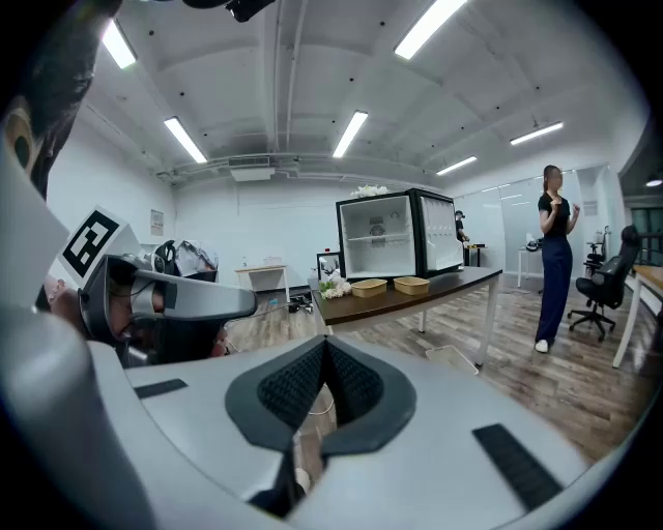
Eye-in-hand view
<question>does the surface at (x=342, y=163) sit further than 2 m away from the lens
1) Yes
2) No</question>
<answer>1) Yes</answer>
